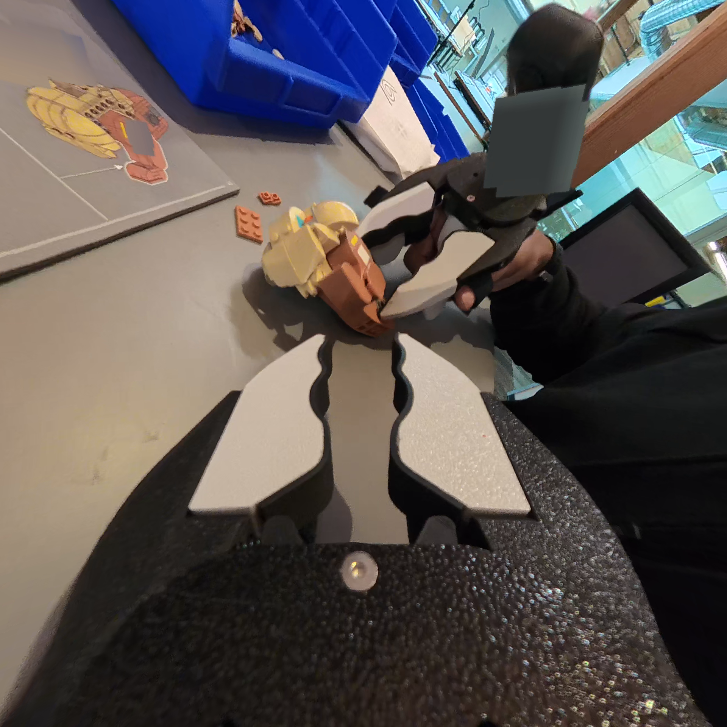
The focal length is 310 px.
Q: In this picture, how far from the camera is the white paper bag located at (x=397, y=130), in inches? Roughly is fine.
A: 16 inches, roughly.
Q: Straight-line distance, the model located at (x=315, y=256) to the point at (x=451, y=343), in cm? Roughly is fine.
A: The distance is about 22 centimeters.
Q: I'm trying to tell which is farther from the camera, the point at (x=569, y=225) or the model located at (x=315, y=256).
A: Probably the point at (x=569, y=225).
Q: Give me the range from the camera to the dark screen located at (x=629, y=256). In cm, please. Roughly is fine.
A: Somewhere near 72 centimeters.
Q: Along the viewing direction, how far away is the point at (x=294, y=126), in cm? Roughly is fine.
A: It's 31 centimeters away.
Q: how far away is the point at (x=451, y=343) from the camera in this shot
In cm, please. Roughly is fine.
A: Around 33 centimeters.
